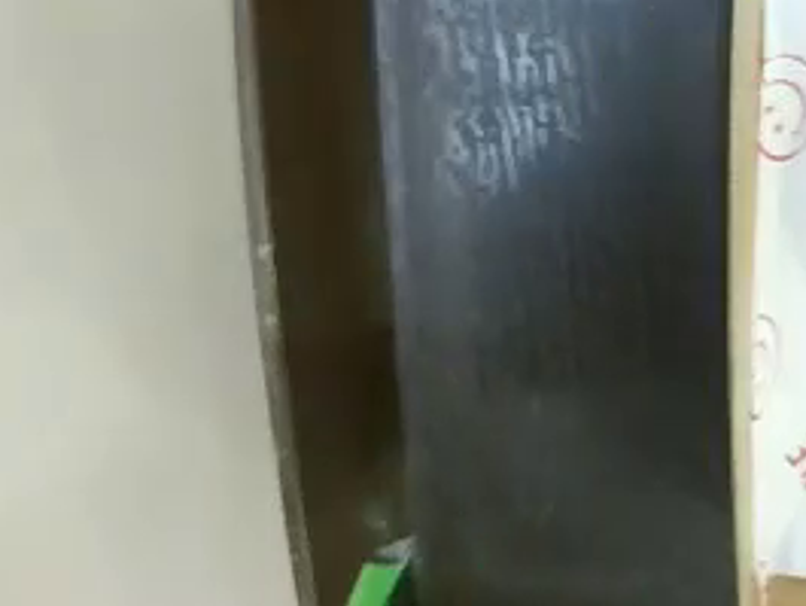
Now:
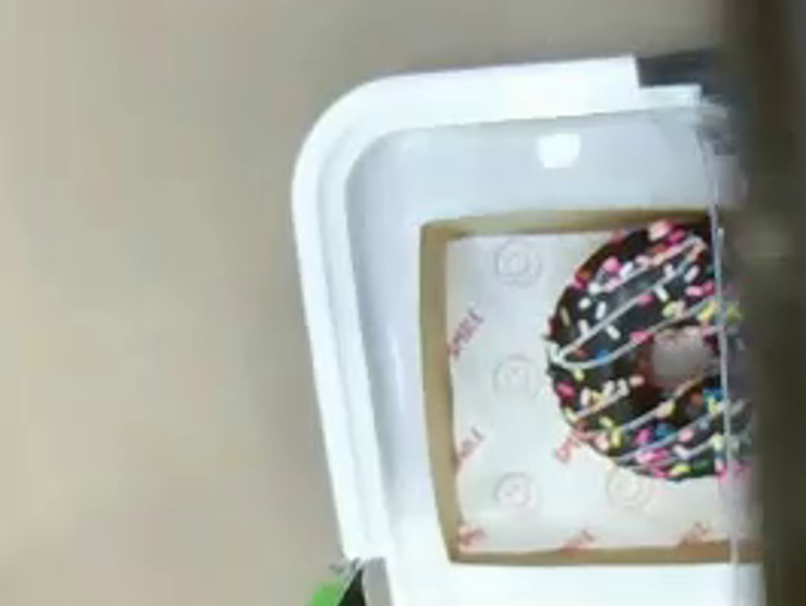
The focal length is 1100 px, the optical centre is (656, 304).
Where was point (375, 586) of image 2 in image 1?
hidden
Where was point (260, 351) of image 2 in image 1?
[209, 326]
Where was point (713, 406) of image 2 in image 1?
hidden
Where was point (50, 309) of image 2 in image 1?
out of view
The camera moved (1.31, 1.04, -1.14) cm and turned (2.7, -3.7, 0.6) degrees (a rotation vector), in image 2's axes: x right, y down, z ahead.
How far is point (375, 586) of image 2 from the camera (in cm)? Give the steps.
Match in image 1: hidden, so can't triangulate
Depth ≈ 43.5 cm
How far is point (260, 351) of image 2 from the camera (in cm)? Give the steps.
Match in image 1: (209, 326)
Lens distortion: too large to triangulate
Depth ≈ 41.7 cm
